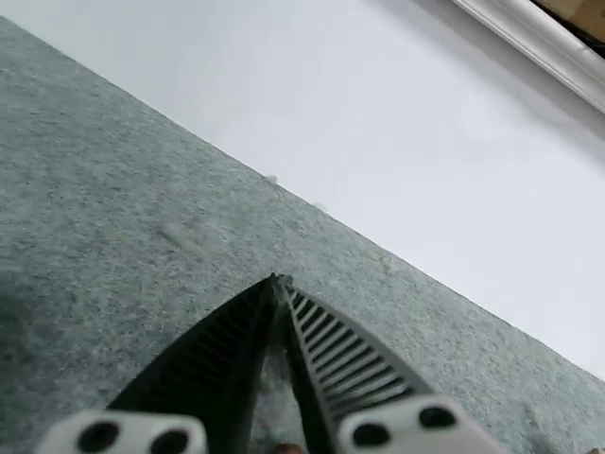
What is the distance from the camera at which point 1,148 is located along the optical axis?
28.6cm

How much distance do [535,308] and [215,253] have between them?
39.2cm

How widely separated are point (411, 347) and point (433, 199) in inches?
6.51

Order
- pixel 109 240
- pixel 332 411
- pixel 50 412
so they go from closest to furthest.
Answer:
pixel 332 411
pixel 50 412
pixel 109 240

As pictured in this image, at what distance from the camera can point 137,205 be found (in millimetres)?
316

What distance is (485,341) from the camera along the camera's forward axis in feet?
1.470

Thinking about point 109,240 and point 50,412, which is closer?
point 50,412

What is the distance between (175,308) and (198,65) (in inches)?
10.21

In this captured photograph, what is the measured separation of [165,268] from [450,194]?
0.303 m

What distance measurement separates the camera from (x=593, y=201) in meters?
0.437

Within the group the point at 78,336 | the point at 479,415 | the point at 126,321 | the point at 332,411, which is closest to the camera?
the point at 332,411

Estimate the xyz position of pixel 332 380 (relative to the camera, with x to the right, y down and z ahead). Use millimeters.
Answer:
(6, 32, 88)

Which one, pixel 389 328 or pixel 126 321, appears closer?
pixel 126 321

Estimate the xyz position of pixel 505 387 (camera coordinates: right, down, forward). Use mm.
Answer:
(190, 150, 402)

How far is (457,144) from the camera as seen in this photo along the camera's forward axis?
1.392 ft

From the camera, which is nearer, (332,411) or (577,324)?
(332,411)

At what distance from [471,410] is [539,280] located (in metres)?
0.210

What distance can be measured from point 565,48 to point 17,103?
445mm

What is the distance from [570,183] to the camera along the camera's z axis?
0.430m

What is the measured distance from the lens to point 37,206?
26.6 cm

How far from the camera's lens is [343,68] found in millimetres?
404

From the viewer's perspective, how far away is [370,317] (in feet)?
1.210

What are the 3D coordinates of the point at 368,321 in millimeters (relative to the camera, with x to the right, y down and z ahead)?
(56, 80, 364)
